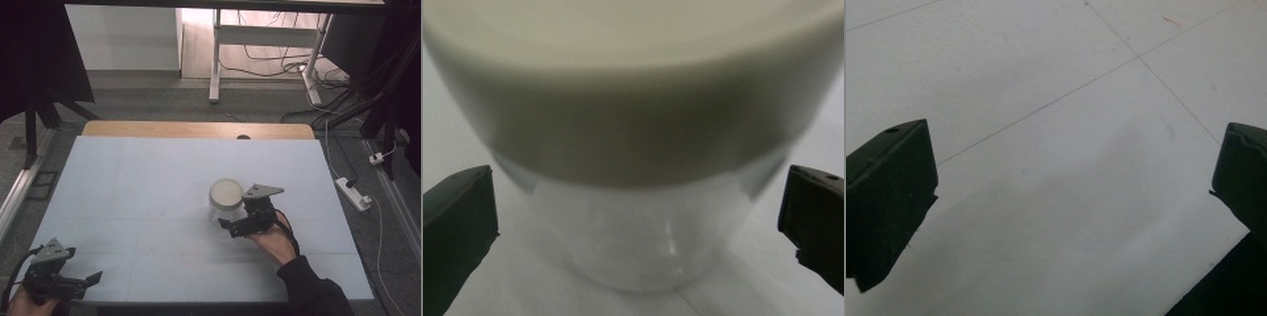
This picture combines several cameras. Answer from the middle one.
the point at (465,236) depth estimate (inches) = 3
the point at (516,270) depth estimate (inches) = 5
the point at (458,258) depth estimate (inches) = 3
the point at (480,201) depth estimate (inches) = 3
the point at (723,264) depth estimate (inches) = 5
